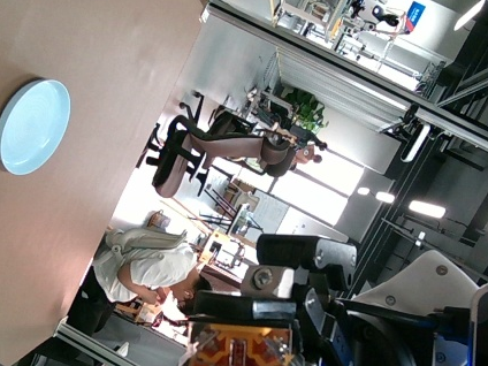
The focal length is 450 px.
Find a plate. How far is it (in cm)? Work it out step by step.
Pixel: (32, 122)
Edge pixels: (9, 171), (54, 80)
Size in the image = sqrt((54 - 9)^2 + (171 - 80)^2) = 102 px
True size: about 18.0 cm
Distance from the camera = focal length * true size / size in the image = 450 * 18.0 / 102 = 79.4 cm
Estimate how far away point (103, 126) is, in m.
1.090
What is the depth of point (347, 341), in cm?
20.7
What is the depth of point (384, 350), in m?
0.205
